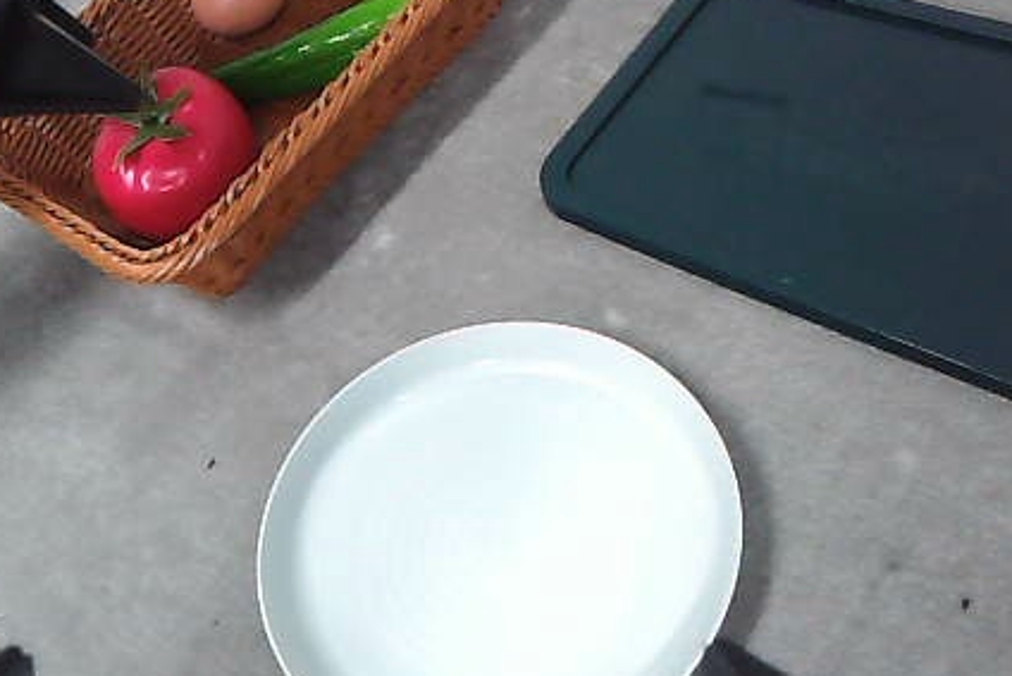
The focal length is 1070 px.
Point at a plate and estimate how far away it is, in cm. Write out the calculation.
Pixel: (500, 541)
Edge pixels: (258, 550), (738, 550)
Size in pixels = 738 - 258 = 480 px
Actual size: about 18.4 cm
Depth = focal length * actual size / size in pixels = 1070 * 18.4 / 480 = 41.0 cm
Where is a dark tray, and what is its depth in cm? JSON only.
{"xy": [881, 166], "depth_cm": 44.2}
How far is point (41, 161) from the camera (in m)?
0.582
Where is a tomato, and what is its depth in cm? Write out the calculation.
Pixel: (165, 158)
Edge pixels: (110, 207), (227, 91)
Size in pixels = sqrt((227 - 110)^2 + (207 - 91)^2) = 165 px
Actual size: about 7.6 cm
Depth = focal length * actual size / size in pixels = 1070 * 7.6 / 165 = 49.3 cm
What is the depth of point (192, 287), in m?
0.543
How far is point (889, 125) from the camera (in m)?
0.451
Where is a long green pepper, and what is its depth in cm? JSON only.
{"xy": [304, 63], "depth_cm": 54.7}
